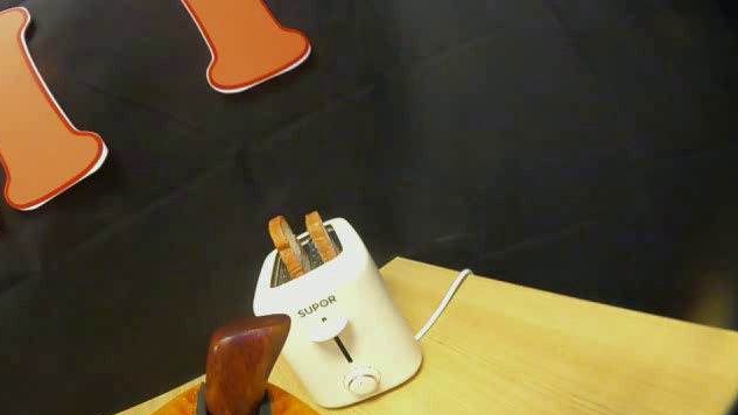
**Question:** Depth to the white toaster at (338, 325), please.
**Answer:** 295mm or so.

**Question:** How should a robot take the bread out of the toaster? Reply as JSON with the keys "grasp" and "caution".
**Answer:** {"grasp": "Grip one slice gently by its exposed top and lift it along the slot", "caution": "Don't squeeze hard or touch the metal around the slots, which may be hot"}

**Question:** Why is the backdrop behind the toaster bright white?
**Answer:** The backdrop behind the toaster is actually black, not white.

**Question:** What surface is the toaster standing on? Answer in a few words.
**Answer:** A pale wooden table

